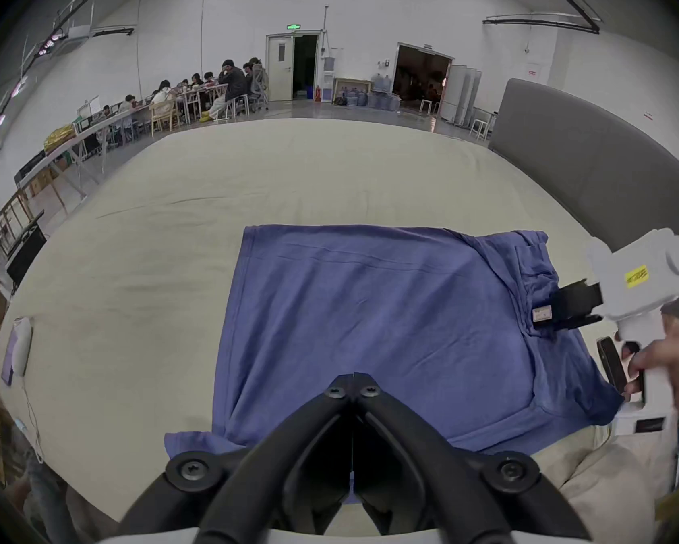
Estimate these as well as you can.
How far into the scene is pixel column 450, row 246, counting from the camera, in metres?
~0.349 m
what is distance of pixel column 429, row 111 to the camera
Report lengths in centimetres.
~549.6 cm
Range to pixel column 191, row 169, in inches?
~20.7 in
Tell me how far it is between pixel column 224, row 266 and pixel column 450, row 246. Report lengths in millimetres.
~348 mm
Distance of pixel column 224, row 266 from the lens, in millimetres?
~293 mm
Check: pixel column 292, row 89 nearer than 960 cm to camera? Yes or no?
Yes
